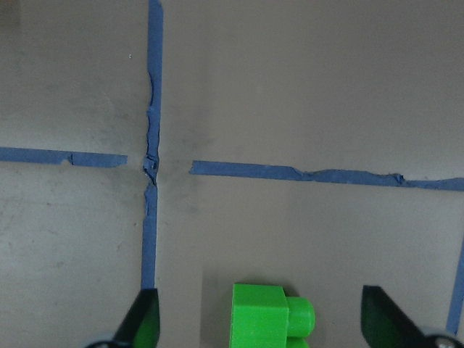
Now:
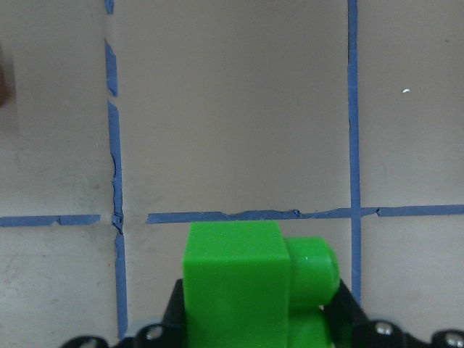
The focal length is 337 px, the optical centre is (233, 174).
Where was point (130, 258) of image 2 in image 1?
[163, 218]
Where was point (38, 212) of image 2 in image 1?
[44, 145]
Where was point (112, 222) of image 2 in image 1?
[143, 168]
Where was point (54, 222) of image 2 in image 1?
[64, 160]
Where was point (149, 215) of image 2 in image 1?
[194, 163]
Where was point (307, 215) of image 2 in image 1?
[412, 183]
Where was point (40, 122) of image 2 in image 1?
[51, 16]
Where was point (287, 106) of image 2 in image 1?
[407, 24]
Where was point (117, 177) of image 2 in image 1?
[154, 106]
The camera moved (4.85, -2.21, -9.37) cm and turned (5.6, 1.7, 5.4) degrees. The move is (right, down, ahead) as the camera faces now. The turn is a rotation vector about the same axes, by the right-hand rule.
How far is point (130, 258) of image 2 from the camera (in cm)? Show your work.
Match in image 1: (163, 218)
Lens distortion: small
Corrected for the turn = (163, 218) rotated by (-5.6, -1.7, -5.4) degrees = (157, 259)
Disparity in x = 157 − 130 = 27 px
Pixels from centre = 157 − 233 = -76 px
Depth = (focal length × move right − pixels from centre × move ahead) / disparity = (337 × 4.85 − (-76) × (-9.37)) / 27 = (1634.45 − 712.12) / 27 = 922.33 / 27 = 34.2 cm
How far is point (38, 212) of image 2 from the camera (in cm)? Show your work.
Match in image 1: (44, 145)
Lens distortion: small
Corrected for the turn = (44, 145) rotated by (-5.6, -1.7, -5.4) degrees = (30, 196)
Disparity in y = 196 − 212 = -16 px
Pixels from centre = 196 − 174 = 22 px
Depth = (focal length × move down − pixels from centre × move ahead) / disparity = (337 × (-2.21) − 22 × (-9.37)) / (-16) = (-744.77 − (-206.14)) / (-16) = -538.63 / (-16) = 33.7 cm
